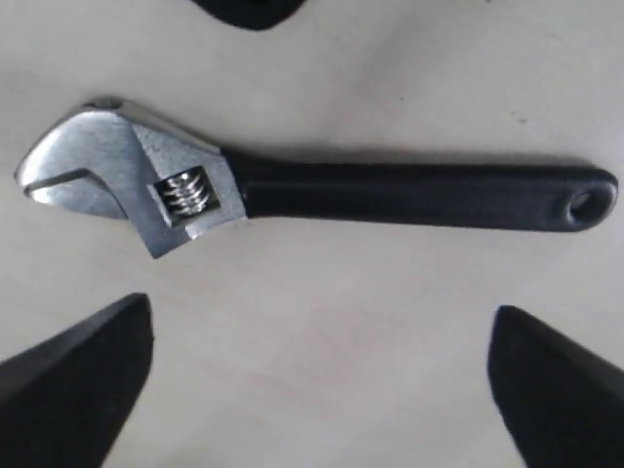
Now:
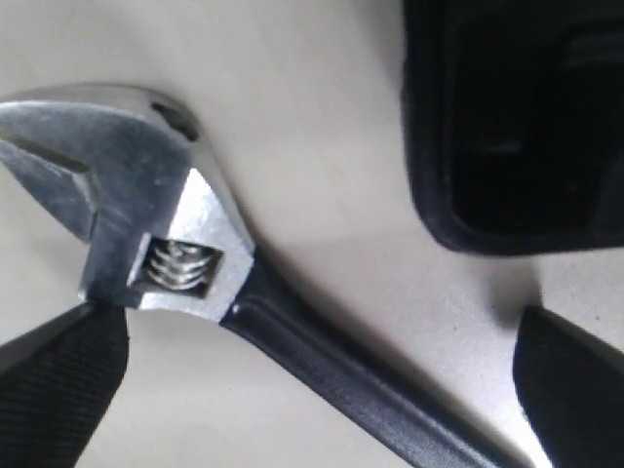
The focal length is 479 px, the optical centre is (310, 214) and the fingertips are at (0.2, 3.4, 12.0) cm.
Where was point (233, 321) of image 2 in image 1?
[254, 208]
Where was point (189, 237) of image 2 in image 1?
[174, 169]
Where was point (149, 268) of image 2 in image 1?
[172, 208]
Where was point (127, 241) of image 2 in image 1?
[143, 199]
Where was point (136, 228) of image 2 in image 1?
[140, 187]
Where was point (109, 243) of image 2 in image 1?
[136, 208]
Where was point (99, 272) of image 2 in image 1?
[148, 232]
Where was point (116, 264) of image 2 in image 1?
[152, 219]
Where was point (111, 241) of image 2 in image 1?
[136, 206]
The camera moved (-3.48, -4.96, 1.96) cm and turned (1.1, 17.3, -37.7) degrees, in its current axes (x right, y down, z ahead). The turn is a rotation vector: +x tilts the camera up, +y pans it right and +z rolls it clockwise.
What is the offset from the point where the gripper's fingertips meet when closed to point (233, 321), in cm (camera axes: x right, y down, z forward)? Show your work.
Match in image 1: (254, 208)
Lens distortion: small
With the camera's turn undone = (254, 208) rotated by (-1.1, -17.3, 37.7) degrees = (123, 132)
Shift in y = 132 - 321 = -189 px
Pixels from centre = 132 - 214 = -82 px
Depth = (focal length * move down - pixels from centre * move ahead) / shift = (479 * (-4.96) - (-82) * 1.96) / (-189) = (-2375.84 - (-160.72)) / (-189) = -2215.12 / (-189) = 11.7 cm
Right of the camera = (x - centre x) * depth / focal length = (233 - 310) * 11.7 / 479 = -1.9 cm
Down from the camera = (y - centre y) * depth / focal length = (321 - 214) * 11.7 / 479 = 2.6 cm
Offset = (right, down, depth) - fingertips = (-1.9, 2.6, 11.7) - (0.2, 3.4, 12.0) = (-2.1, -0.8, -0.3) cm
Between the fingers? maybe
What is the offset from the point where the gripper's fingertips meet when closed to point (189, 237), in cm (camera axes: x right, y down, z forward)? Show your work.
Match in image 1: (174, 169)
Lens distortion: small
With the camera's turn undone = (174, 169) rotated by (-1.1, -17.3, 37.7) degrees = (74, 40)
Shift in y = 40 - 237 = -197 px
Pixels from centre = 40 - 214 = -174 px
Depth = (focal length * move down - pixels from centre * move ahead) / shift = (479 * (-4.96) - (-174) * 1.96) / (-197) = (-2375.84 - (-341.04)) / (-197) = -2034.8 / (-197) = 10.3 cm
Right of the camera = (x - centre x) * depth / focal length = (189 - 310) * 10.3 / 479 = -2.6 cm
Down from the camera = (y - centre y) * depth / focal length = (237 - 214) * 10.3 / 479 = 0.5 cm
Offset = (right, down, depth) - fingertips = (-2.6, 0.5, 10.3) - (0.2, 3.4, 12.0) = (-2.8, -2.9, -1.7) cm
Between the fingers? no
